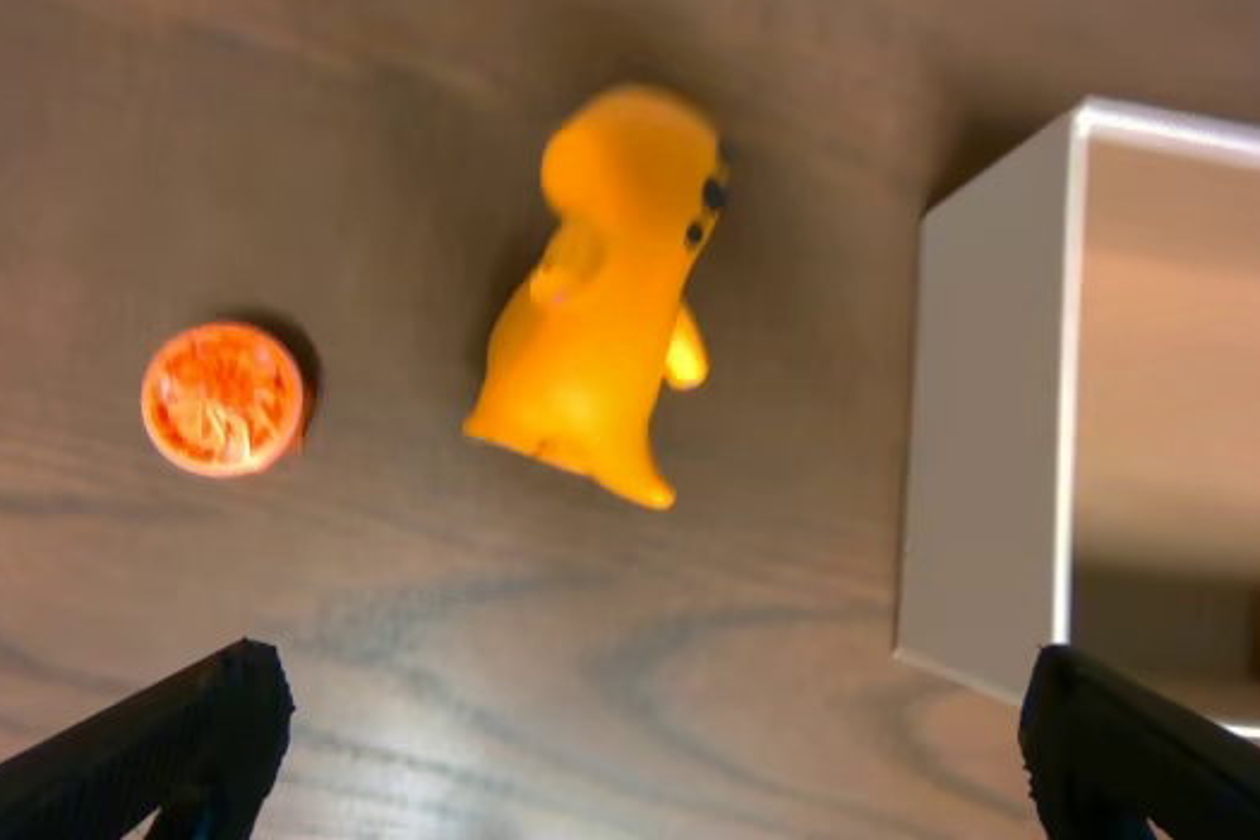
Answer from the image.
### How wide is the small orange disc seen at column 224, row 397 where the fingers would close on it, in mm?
Looks like 53 millimeters.

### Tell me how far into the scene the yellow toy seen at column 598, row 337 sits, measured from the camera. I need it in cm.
Roughly 24.6 centimeters from the viewpoint.

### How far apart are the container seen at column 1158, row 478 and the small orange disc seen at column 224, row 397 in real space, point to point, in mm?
Close to 379 millimeters.

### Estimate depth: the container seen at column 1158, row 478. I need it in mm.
341 millimeters, roughly.

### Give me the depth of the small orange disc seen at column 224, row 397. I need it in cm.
26.5 centimeters or so.

